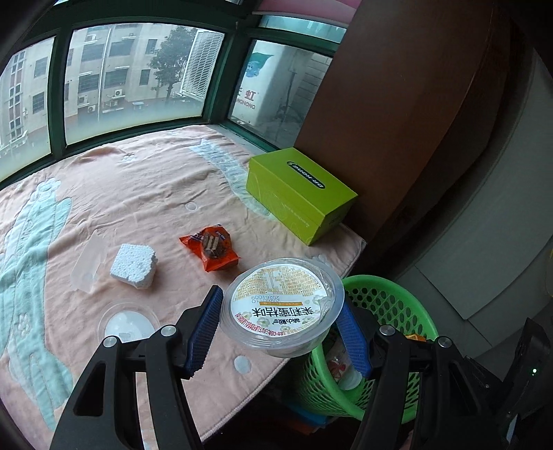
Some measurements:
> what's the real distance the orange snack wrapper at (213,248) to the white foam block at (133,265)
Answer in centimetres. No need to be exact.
12cm
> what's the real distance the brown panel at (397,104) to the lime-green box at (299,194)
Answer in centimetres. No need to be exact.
29cm
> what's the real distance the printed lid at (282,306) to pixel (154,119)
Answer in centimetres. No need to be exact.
80cm
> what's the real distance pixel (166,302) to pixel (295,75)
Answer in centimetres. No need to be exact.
113cm
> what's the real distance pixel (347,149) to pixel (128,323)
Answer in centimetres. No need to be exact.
52cm
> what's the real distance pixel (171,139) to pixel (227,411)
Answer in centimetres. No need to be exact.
69cm
